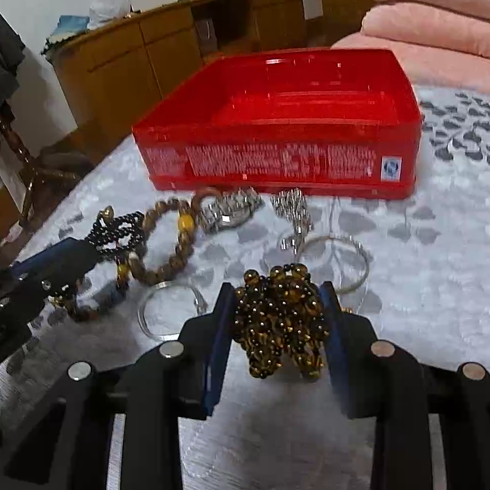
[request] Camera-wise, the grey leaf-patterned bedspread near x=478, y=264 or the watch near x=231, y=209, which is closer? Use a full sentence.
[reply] Looking at the grey leaf-patterned bedspread near x=478, y=264 and the watch near x=231, y=209, what sits nearer the lens is the grey leaf-patterned bedspread.
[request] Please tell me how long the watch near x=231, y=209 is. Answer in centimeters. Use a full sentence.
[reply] The length of the watch near x=231, y=209 is about 5.2cm.
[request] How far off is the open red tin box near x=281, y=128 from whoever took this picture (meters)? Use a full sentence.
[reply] From the lens, the open red tin box near x=281, y=128 is about 0.214m away.
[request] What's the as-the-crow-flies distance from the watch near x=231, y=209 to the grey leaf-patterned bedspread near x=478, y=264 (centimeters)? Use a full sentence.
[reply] The distance separating the watch near x=231, y=209 and the grey leaf-patterned bedspread near x=478, y=264 is roughly 18.5cm.
